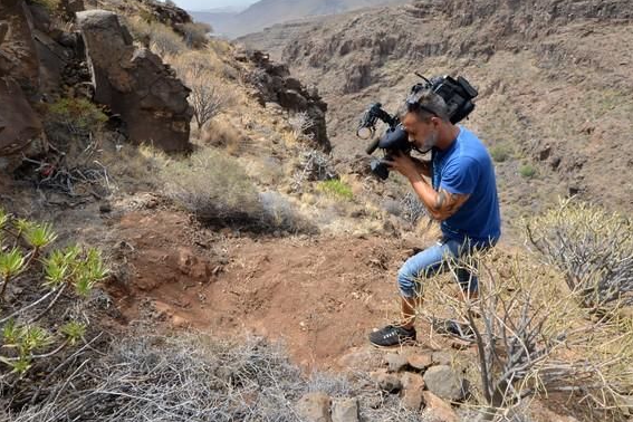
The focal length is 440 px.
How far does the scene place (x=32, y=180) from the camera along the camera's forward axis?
4210mm

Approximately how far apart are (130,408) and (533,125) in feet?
100.0

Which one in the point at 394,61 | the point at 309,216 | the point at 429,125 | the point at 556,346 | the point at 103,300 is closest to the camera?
the point at 556,346

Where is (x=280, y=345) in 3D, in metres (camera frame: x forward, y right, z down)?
(2.92, -0.23, 0.88)

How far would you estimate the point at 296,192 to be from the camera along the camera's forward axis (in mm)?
6839

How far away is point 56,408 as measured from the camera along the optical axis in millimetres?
1864

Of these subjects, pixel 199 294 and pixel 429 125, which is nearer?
pixel 429 125

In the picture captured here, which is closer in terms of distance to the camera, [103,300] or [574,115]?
[103,300]

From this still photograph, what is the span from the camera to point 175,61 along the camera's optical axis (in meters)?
11.5

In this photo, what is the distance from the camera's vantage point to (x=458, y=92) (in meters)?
2.57

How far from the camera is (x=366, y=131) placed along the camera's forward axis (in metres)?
2.94

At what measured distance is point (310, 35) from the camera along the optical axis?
49.6 metres

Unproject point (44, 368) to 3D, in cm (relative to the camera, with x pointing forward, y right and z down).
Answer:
(205, -126, 73)

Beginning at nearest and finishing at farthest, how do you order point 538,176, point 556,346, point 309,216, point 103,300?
point 556,346 < point 103,300 < point 309,216 < point 538,176

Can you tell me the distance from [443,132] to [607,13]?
37931 millimetres

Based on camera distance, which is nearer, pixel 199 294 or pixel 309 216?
pixel 199 294

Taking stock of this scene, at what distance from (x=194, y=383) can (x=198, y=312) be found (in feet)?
3.84

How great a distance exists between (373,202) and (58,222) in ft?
19.6

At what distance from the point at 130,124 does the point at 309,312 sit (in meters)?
4.36

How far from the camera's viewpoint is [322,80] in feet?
140

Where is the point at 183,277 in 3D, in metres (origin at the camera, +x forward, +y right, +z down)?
(3.66, -1.10, 0.55)

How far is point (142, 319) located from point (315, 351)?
118 cm

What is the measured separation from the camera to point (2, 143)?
3777 mm
